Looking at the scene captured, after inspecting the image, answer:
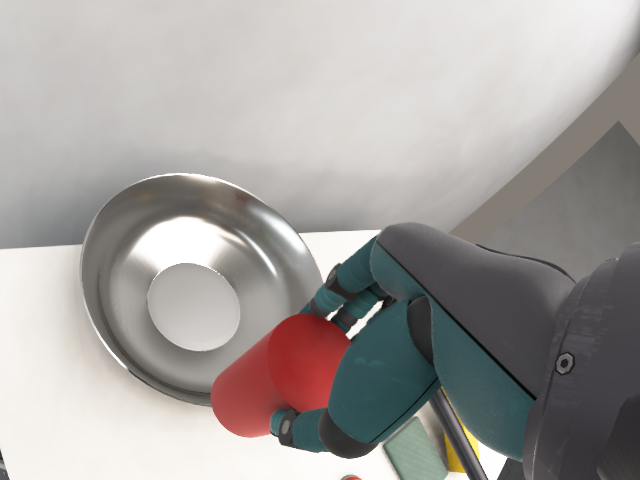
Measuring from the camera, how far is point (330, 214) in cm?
109.9

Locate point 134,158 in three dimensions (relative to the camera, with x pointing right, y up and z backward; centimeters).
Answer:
(-35.3, 15.5, -51.5)

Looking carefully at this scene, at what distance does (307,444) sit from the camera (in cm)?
10.0

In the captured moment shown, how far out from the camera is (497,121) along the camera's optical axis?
104.6 centimetres

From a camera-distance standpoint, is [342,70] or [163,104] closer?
[163,104]

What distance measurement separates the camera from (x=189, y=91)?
1.513 ft

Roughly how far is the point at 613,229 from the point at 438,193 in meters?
3.411

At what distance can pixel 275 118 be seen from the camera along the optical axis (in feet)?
2.004

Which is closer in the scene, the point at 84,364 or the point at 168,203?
the point at 84,364

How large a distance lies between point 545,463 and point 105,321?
15.79 inches

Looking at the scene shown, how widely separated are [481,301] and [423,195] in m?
1.372

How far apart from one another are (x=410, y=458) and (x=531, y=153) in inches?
72.96

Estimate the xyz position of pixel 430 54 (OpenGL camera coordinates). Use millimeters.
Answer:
(258, 433, -617)

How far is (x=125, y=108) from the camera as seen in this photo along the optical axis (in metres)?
0.420

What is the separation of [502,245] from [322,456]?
4.352 meters

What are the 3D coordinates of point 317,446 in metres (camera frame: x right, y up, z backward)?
(-0.001, -0.073, -0.095)

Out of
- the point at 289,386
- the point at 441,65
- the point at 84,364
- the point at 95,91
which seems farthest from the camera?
the point at 441,65

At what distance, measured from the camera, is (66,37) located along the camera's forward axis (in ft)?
0.873

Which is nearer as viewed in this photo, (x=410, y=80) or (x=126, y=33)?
(x=126, y=33)

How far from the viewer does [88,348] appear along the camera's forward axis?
311mm

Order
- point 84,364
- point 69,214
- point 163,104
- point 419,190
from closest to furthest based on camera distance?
point 84,364 < point 163,104 < point 69,214 < point 419,190

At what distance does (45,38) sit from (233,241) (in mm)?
451

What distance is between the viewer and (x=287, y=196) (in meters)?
0.881
